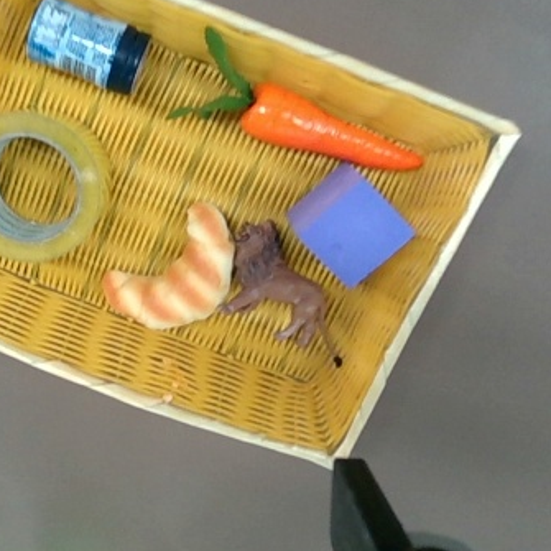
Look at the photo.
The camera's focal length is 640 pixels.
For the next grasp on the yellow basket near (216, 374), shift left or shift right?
My answer: right.

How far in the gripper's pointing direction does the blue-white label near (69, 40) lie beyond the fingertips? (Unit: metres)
Still 0.292 metres.

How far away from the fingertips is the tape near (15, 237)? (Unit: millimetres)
Estimated at 344 millimetres.

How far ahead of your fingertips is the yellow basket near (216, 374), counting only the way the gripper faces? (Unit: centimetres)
Still 35.3 centimetres.

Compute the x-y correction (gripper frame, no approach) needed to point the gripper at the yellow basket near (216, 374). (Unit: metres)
The in-plane displacement from the gripper axis to the yellow basket near (216, 374) amounts to 0.033 metres to the right and 0.091 metres down.

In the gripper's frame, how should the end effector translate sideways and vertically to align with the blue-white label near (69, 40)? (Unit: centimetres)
It's 7.1 centimetres to the left and 16.4 centimetres up in the gripper's frame.

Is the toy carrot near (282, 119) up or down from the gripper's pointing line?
For pointing at the toy carrot near (282, 119), the required vertical shift in the gripper's frame is up.

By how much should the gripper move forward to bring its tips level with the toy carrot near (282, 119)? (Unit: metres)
0.308 metres more.

